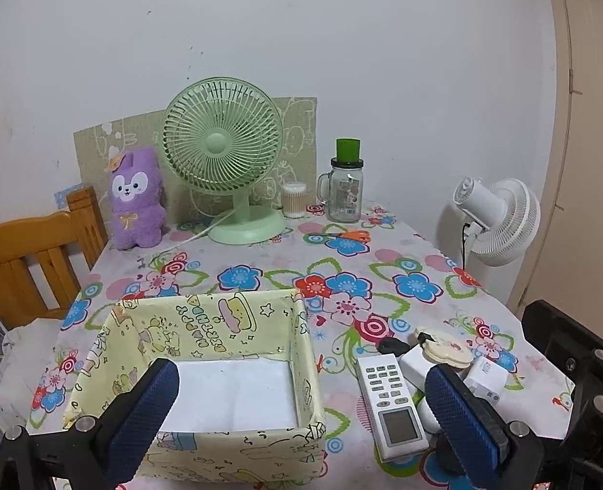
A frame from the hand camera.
Measured point to point, the surface at x=352, y=175 and the surface at x=249, y=96 are 0.29m apart.
The nearer to the camera, of the surface at x=352, y=175 and the surface at x=249, y=96, is the surface at x=249, y=96.
Relative to the camera, the surface at x=448, y=245 sits at a depth of 1.00m.
The distance from the camera to the surface at x=128, y=361 is 0.26m.
The camera sees the surface at x=321, y=277 at a depth of 0.48m.
The surface at x=250, y=374 sits 0.29m from the camera.
Judging by eye, the surface at x=367, y=59 is 0.65m from the camera.
